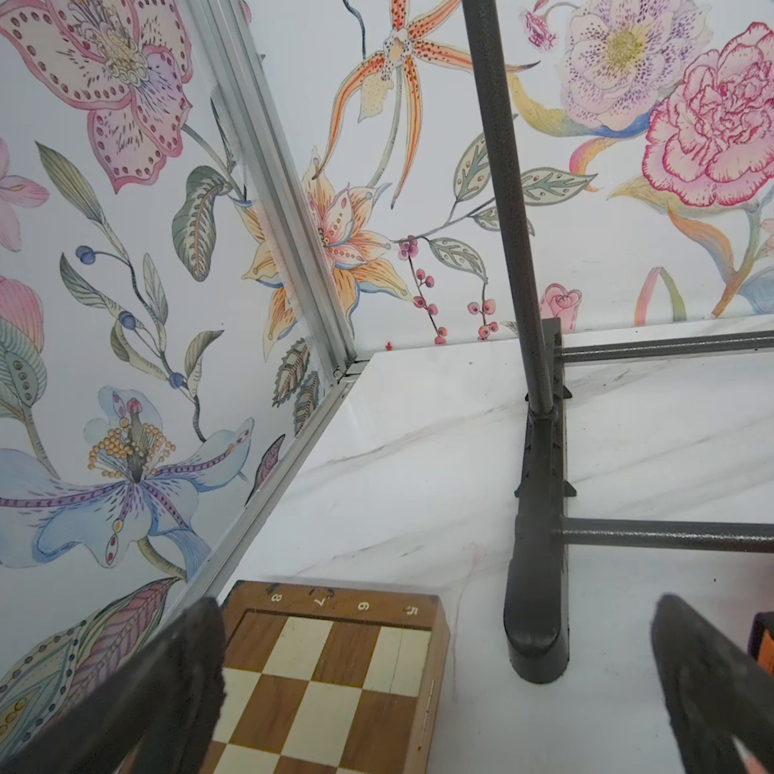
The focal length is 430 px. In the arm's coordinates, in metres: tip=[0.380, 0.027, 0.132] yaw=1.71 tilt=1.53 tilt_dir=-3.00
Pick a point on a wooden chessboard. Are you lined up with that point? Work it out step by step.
Wooden chessboard: at (323, 684)
Going straight down, the gripper lands: below the image
Error right in the image ~ -0.071 m
Error up in the image ~ 0.044 m
Image right, in the arm's axes = (cos(yaw), sin(yaw)) = (cos(1.71), sin(1.71)) = (-0.139, 0.990)
Image up, in the arm's axes = (-sin(yaw), cos(yaw)) = (-0.990, -0.139)
Move = error right * image right + error up * image up = -0.071 * (-0.139, 0.990) + 0.044 * (-0.990, -0.139) = (-0.034, -0.076) m
New position = tip + move = (0.380, 0.027) + (-0.034, -0.076) = (0.346, -0.049) m
Distance to move = sqrt((-0.034)**2 + (-0.076)**2) = 0.083 m
Lined up (within 0.02 m)? 0.083 >= 0.02, so no
